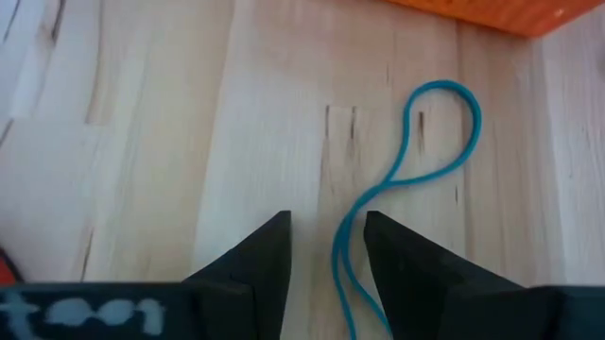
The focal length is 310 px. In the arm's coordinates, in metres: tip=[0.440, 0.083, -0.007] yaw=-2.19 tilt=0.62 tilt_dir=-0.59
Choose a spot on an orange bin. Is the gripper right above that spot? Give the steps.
Orange bin: pixel (527, 18)
Going straight down, the gripper lands at: (332, 226)
Error right in the picture ≈ 0.070 m
Error up in the picture ≈ 0.071 m
Picture right, in the arm's axes = (cos(yaw), sin(yaw)) = (cos(-2.19), sin(-2.19)) = (-0.580, -0.814)
Picture up, in the arm's axes = (-sin(yaw), cos(yaw)) = (0.814, -0.580)
Move = error right * picture right + error up * picture up = 0.070 * (-0.580, -0.814) + 0.071 * (0.814, -0.580) = (0.017, -0.098) m
Target = tip + move = (0.440, 0.083) + (0.017, -0.098) = (0.457, -0.015) m
Length of the move = sqrt(0.017^2 + (-0.098)^2) = 0.099 m
Lined up (within 0.02 m)? 0.099 >= 0.02, so no
